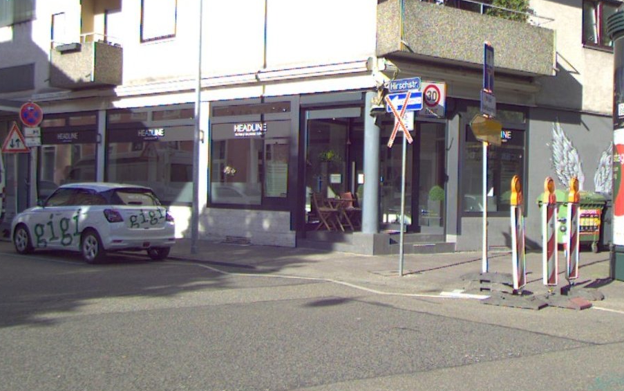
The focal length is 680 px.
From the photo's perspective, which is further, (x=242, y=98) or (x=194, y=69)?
(x=242, y=98)

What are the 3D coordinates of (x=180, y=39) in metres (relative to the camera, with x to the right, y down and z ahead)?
(-3.48, -3.93, 17.87)

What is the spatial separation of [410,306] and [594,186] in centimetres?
1151

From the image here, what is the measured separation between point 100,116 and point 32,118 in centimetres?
233

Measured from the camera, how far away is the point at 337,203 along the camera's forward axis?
16.7 metres

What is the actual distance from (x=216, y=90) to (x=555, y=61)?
28.4 ft

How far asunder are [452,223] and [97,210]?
7.81m

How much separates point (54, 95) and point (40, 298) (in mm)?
13506

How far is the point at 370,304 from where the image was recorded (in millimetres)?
8675

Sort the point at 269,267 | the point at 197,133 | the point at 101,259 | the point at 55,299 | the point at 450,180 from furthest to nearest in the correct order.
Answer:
the point at 197,133 > the point at 450,180 > the point at 101,259 > the point at 269,267 > the point at 55,299

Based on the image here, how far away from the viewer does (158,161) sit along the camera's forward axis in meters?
22.4

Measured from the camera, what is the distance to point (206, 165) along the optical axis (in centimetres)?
1728

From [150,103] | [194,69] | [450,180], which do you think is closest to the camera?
[194,69]

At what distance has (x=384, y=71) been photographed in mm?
14543

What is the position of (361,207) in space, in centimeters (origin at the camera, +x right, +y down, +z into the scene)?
(107, 24, 1461)

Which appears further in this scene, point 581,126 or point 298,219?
point 581,126

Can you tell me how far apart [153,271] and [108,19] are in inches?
454

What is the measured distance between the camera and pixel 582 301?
8.91m

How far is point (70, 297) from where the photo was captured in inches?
348

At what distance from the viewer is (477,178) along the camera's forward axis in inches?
730

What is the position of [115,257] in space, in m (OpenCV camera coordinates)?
(-3.98, 1.20, 13.83)

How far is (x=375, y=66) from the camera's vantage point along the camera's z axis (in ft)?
47.3

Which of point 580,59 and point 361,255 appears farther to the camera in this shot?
point 580,59
